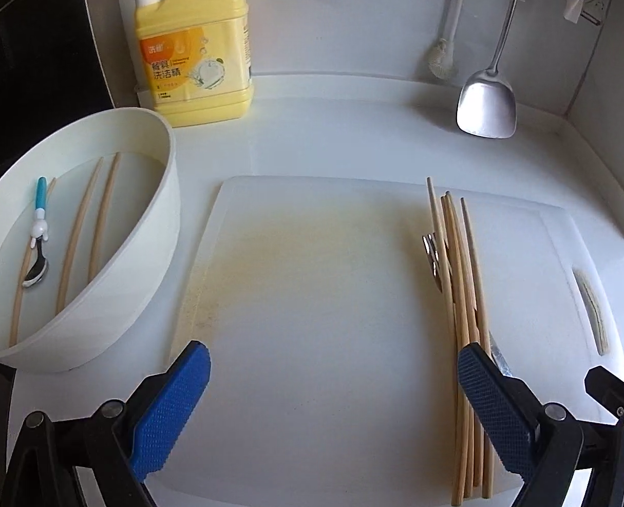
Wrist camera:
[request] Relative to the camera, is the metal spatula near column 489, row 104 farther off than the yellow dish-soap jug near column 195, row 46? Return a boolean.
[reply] True
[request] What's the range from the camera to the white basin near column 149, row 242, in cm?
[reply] 19.0 cm.
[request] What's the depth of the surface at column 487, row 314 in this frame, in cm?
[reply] 20.9 cm.
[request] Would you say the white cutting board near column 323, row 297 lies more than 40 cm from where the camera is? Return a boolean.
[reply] False
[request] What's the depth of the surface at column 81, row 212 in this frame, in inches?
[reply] 10.1 in.
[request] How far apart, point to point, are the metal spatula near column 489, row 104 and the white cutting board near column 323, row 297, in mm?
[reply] 343 mm.
